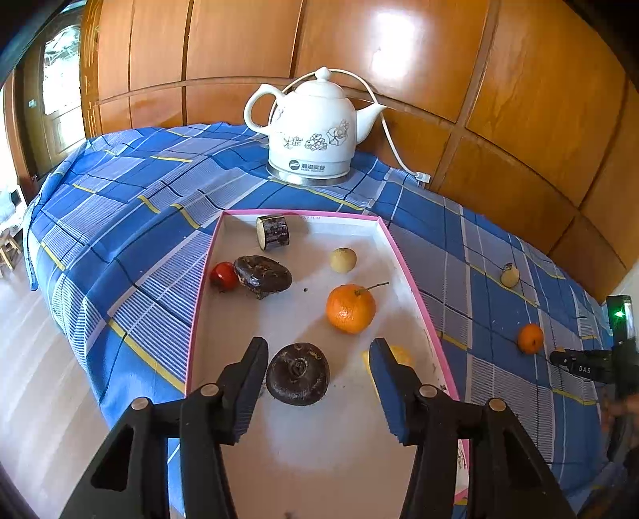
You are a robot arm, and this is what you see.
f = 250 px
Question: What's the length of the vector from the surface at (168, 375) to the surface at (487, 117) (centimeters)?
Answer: My estimate is 64 cm.

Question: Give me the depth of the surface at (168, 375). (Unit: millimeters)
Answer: Around 155 mm.

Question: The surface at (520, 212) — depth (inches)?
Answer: It's roughly 17 in from the lens.

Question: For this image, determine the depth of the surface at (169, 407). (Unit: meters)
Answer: I'd estimate 0.06 m.

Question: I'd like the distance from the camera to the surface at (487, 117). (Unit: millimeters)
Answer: 327 mm or so.

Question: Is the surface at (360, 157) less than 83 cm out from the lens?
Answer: yes

